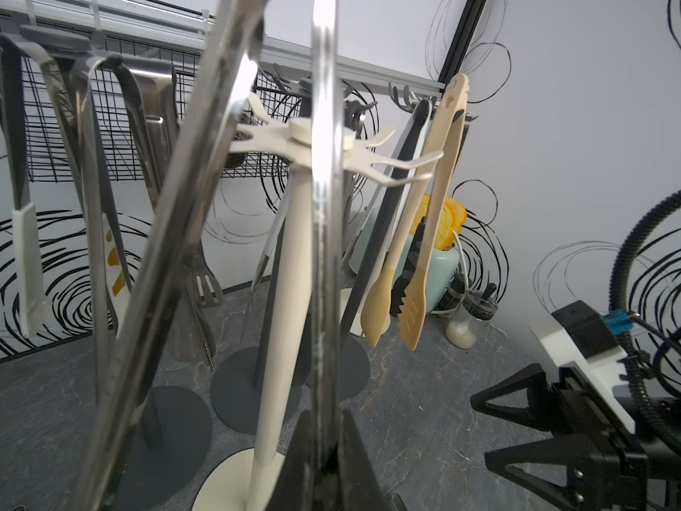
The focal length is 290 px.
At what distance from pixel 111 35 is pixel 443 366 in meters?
0.69

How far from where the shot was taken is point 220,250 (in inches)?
22.57

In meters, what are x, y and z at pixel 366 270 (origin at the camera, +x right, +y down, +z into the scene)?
(0.034, 0.019, 0.391)

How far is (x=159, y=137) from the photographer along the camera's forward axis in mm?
165

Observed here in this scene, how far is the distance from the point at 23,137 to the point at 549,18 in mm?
819

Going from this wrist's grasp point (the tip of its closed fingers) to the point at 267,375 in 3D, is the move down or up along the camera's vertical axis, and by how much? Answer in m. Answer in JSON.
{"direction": "down", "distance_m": 0.024}

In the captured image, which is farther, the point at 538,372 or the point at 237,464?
the point at 237,464

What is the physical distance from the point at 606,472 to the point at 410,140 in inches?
11.26

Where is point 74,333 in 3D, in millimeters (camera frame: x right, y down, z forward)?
(-444, 121, 448)

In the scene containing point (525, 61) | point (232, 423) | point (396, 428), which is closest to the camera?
point (232, 423)

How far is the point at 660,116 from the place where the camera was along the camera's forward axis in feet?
1.68

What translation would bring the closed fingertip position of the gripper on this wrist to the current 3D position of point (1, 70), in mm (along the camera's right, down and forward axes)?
(-151, -131, 28)

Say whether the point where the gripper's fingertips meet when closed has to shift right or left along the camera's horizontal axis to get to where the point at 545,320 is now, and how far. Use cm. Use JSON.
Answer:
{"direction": "right", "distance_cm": 18.3}

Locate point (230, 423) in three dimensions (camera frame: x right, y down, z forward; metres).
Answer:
(-0.156, 0.222, 0.393)

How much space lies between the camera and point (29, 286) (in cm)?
17.0

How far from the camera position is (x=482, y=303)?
59.6cm

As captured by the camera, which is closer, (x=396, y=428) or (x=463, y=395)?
(x=396, y=428)

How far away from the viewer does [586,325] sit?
0.770 feet

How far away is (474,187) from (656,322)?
418 millimetres

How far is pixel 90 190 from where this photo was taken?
140 millimetres

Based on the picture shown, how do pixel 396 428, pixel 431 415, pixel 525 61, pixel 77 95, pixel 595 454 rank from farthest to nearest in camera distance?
pixel 525 61
pixel 431 415
pixel 396 428
pixel 595 454
pixel 77 95

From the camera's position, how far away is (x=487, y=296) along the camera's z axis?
1.957 feet

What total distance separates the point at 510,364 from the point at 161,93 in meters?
0.74

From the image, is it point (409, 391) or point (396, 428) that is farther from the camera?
point (409, 391)

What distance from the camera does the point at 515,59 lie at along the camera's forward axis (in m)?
0.64

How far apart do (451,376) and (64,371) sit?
646mm

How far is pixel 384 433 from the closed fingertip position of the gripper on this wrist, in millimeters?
417
